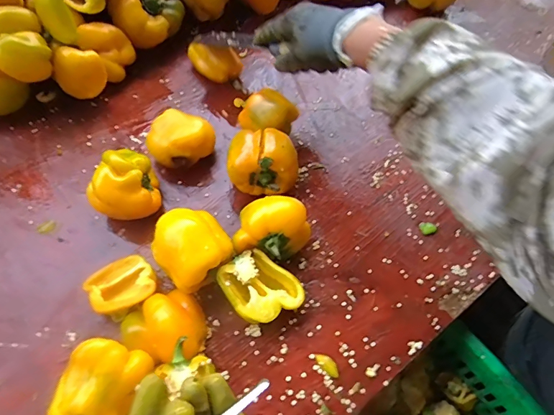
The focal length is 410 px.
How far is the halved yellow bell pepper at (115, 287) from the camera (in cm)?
43.6
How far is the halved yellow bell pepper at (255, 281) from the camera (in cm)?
43.5
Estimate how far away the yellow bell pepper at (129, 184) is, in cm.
46.7
